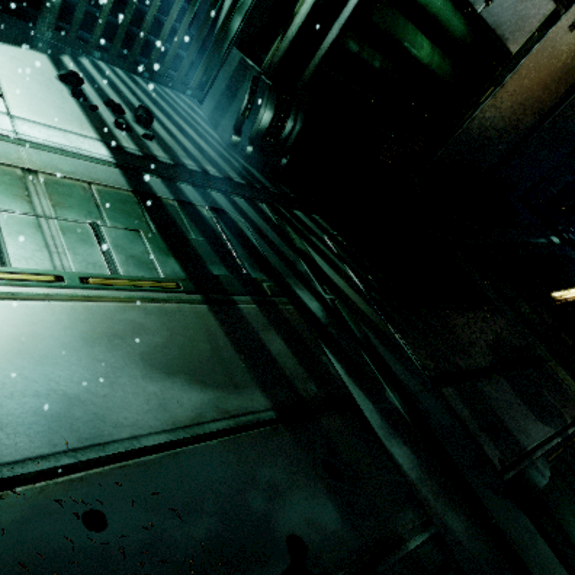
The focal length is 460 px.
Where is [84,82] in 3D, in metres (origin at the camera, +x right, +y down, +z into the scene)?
(-1.39, -1.40, 3.23)

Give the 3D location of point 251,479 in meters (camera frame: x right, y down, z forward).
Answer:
(-0.14, 0.74, 1.72)

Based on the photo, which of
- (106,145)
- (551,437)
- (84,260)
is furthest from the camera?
(551,437)

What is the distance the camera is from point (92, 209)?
2.31 metres

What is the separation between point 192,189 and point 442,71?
3.82m

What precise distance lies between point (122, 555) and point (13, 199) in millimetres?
1568

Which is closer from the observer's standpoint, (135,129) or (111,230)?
(111,230)

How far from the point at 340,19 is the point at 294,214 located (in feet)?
5.19

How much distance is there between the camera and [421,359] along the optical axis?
332cm

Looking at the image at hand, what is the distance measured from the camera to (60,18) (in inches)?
140

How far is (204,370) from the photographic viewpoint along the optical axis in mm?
1976

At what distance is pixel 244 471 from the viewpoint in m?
1.73

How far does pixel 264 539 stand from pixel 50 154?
6.99 feet

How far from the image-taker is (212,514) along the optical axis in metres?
1.53

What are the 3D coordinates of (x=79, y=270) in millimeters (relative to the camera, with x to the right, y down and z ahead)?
(-898, -67, 1968)

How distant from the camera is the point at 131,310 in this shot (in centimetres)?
197

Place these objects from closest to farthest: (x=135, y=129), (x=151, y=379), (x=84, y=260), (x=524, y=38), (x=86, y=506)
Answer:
1. (x=86, y=506)
2. (x=151, y=379)
3. (x=84, y=260)
4. (x=135, y=129)
5. (x=524, y=38)

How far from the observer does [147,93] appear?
3733 mm

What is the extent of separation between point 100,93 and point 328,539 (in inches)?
123

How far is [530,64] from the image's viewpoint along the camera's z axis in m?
6.09

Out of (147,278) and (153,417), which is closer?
(153,417)

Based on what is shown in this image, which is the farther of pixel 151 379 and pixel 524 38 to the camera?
pixel 524 38

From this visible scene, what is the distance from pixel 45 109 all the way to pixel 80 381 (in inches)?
73.6
